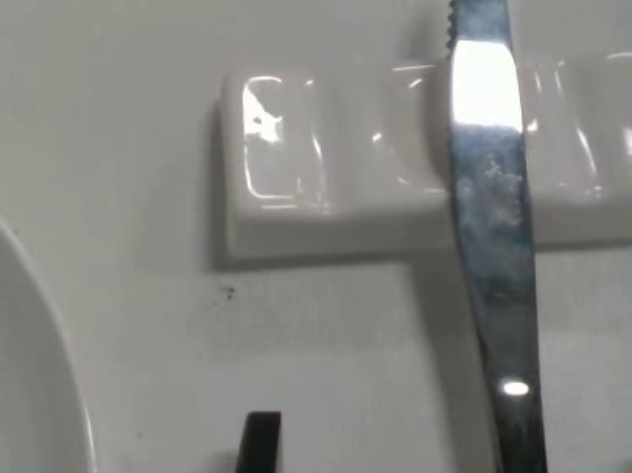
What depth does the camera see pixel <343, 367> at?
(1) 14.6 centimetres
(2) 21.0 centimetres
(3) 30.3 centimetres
2
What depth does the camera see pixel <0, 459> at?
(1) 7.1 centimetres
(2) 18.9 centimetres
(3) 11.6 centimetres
2
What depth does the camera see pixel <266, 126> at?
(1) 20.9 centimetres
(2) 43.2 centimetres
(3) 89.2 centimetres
1
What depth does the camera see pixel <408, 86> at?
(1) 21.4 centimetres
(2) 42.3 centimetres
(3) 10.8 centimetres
1
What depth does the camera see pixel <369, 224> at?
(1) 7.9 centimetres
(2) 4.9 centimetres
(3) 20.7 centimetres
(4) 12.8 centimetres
3
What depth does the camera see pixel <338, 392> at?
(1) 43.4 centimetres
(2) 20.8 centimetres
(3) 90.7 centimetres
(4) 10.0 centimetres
2
